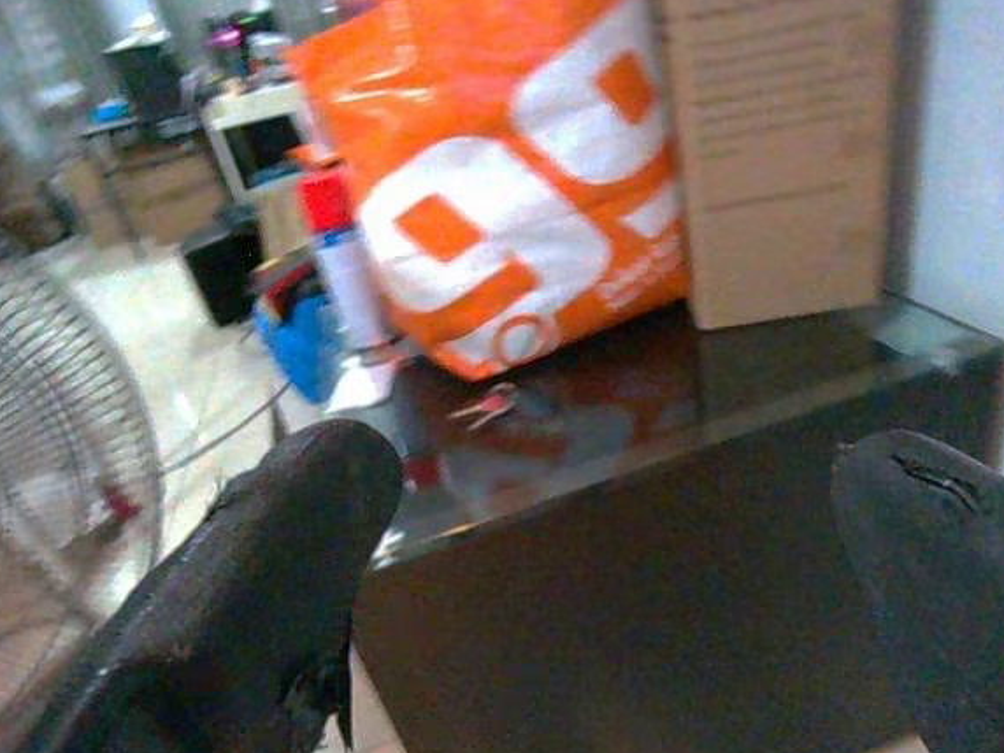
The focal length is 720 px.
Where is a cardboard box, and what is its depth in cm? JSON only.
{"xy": [781, 72], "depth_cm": 52.3}
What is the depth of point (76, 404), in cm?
49.9
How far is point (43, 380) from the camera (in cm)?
47.9
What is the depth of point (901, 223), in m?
0.648
